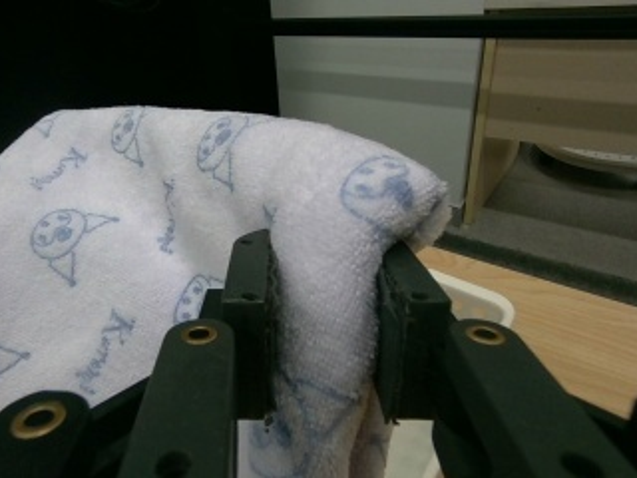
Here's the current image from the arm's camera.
Q1. 5 centimeters: is the spot at pixel (271, 130) farther than that from the camera? Yes or no?
A1. yes

Q2. From the camera's viewpoint, is the spot at pixel (311, 323) closer in than the spot at pixel (480, 421)? Yes or no?
A2. no

Q3. Where along the depth axis is the spot at pixel (600, 327), counting from the camera in cm?
A3. Its depth is about 38.2 centimeters.

